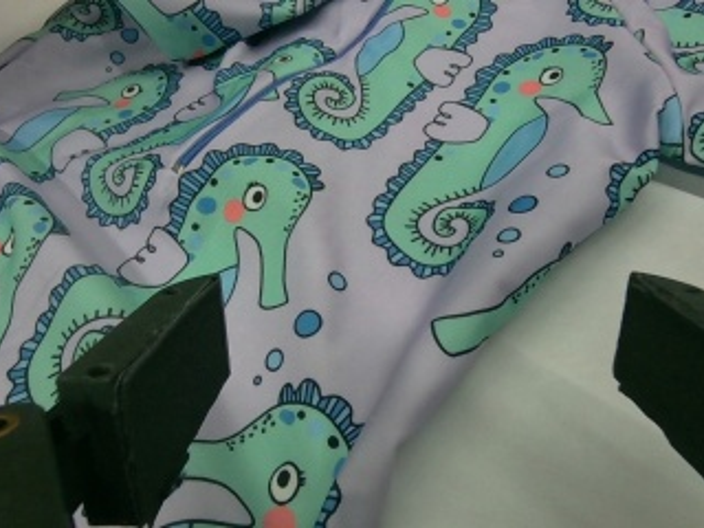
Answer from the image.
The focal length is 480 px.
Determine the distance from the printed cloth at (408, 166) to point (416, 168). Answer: roughly 0.003 m
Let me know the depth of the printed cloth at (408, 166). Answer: roughly 0.169 m
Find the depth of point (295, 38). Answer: roughly 0.219 m
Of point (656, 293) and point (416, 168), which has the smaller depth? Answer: point (656, 293)
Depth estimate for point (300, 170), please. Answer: roughly 0.167 m
